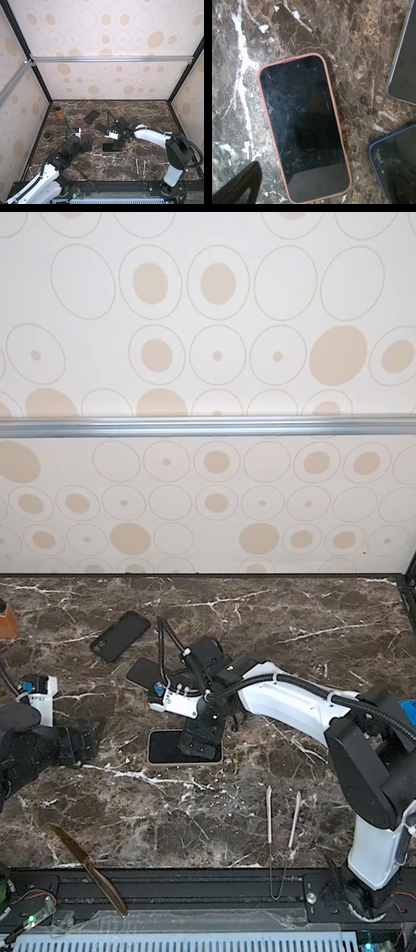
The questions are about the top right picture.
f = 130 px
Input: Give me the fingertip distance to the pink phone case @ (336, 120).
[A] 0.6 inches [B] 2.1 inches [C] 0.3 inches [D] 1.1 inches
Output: B
